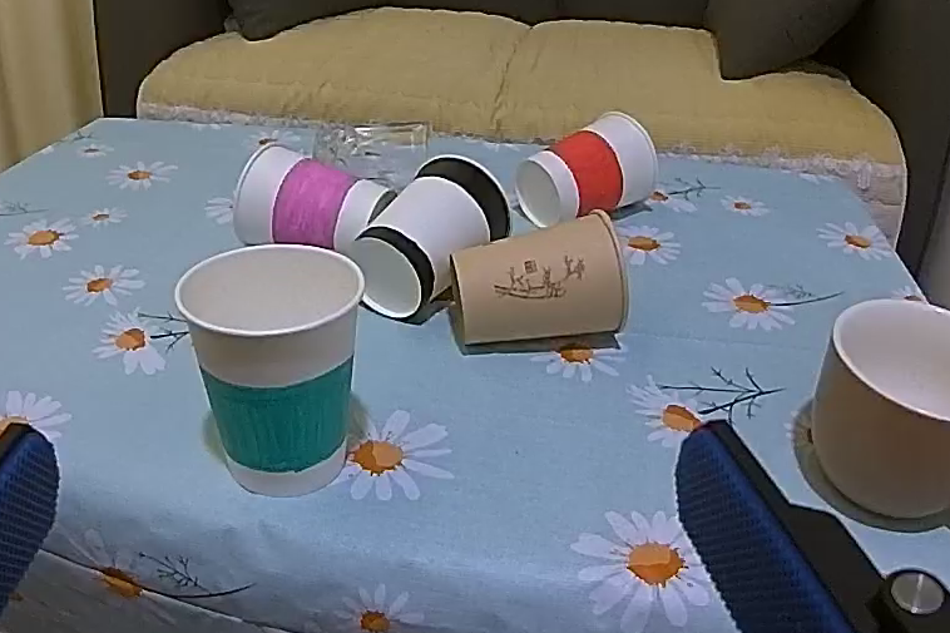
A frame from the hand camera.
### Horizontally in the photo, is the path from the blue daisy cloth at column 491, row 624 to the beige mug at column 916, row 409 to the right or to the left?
Right

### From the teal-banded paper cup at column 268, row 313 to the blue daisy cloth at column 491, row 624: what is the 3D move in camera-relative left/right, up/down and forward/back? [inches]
Right 3.4 in, down 4.8 in, back 1.3 in

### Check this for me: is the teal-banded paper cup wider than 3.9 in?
Nope

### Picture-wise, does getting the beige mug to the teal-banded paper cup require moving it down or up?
Up

